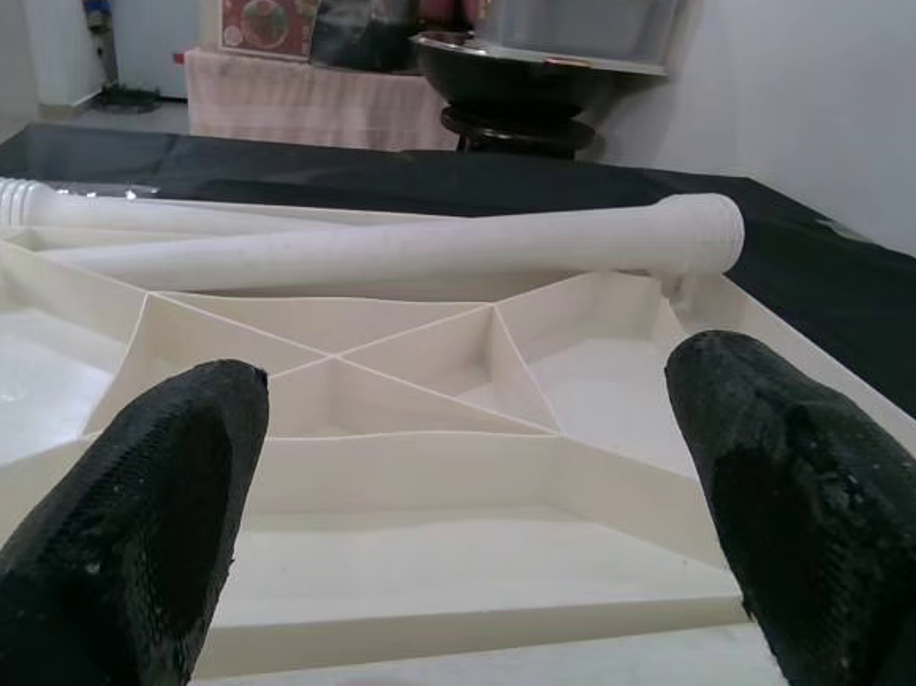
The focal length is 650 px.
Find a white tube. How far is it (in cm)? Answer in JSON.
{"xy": [688, 234], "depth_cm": 35.6}
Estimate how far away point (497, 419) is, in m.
0.241
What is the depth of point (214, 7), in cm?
117.7
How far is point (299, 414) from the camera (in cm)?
24.7
